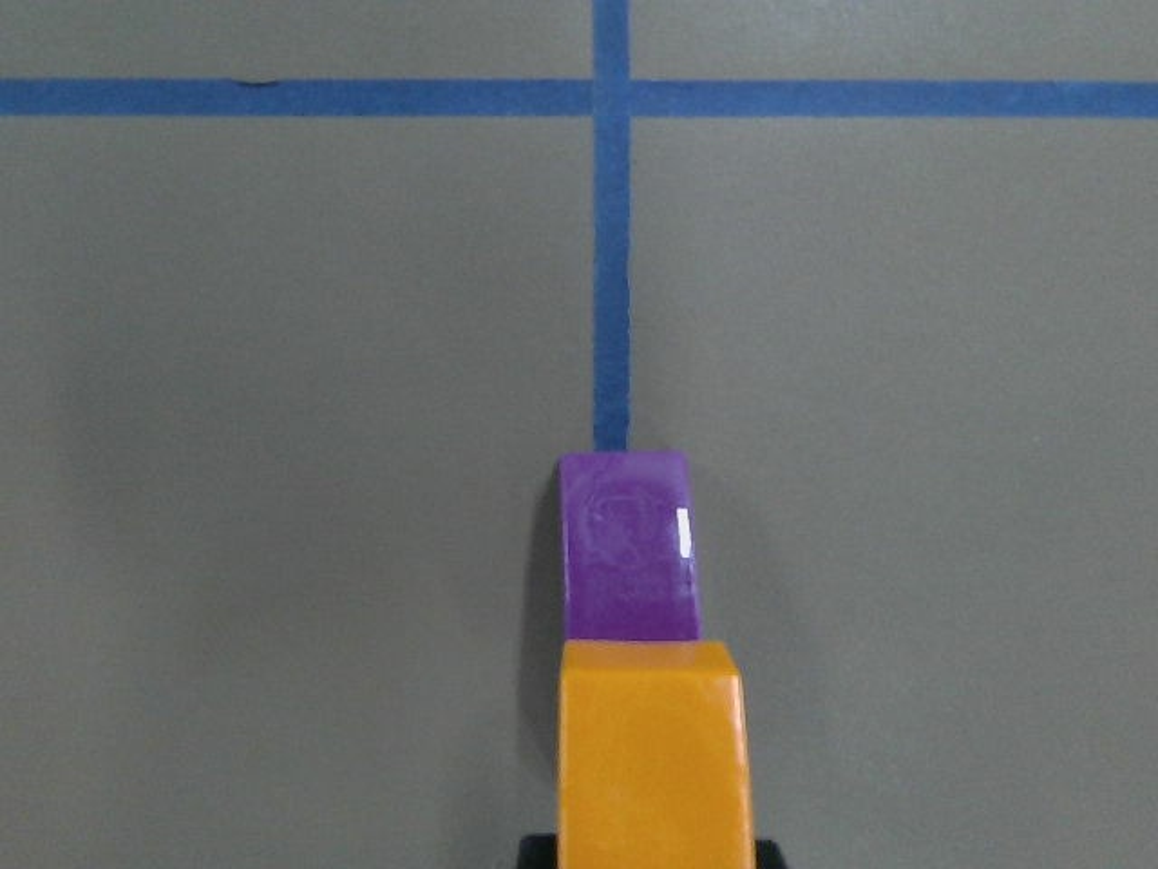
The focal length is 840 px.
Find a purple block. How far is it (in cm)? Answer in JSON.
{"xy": [626, 542], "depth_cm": 19.5}
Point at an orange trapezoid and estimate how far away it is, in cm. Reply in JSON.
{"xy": [654, 754], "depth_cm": 14.2}
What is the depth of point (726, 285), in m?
0.23
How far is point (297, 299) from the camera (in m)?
0.23
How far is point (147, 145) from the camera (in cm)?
22.5
